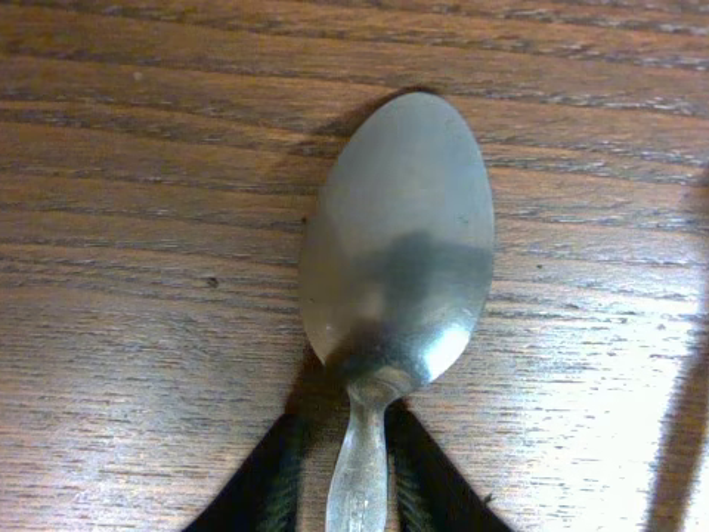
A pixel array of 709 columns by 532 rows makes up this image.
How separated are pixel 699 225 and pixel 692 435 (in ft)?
0.15

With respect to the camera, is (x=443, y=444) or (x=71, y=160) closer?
(x=71, y=160)

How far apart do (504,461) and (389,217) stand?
0.209 feet

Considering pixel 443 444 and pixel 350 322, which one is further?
pixel 443 444

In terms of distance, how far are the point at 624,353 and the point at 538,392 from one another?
0.02 m

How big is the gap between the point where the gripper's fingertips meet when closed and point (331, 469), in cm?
1.2

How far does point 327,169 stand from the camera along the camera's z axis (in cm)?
7.8

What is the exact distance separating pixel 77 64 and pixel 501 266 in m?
0.07

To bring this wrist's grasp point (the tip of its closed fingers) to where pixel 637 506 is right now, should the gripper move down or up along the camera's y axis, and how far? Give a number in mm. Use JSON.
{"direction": "down", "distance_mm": 20}

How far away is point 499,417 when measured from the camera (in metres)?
0.10

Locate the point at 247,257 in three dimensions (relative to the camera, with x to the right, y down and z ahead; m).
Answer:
(-0.019, -0.001, 0.083)

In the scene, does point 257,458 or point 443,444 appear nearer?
point 257,458

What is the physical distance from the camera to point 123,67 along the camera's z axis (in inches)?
2.84

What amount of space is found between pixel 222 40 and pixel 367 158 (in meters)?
0.03

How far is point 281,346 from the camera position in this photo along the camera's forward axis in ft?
0.30

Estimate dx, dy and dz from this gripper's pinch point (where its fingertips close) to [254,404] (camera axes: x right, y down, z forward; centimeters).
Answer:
(-1.8, -0.6, 0.0)

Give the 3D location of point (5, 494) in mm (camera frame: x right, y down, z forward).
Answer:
(-78, 51, 105)

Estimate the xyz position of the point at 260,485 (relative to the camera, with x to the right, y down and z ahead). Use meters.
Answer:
(-0.013, 0.030, 0.064)

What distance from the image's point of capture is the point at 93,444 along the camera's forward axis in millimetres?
99

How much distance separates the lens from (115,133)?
2.98 inches

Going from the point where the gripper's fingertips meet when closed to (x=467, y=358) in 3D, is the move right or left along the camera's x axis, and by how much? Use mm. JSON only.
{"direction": "right", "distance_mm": 23}

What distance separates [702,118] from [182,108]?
0.08 m

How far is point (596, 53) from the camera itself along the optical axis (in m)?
0.07

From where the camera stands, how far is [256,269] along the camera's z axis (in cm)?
8.4

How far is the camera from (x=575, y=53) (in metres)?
0.07
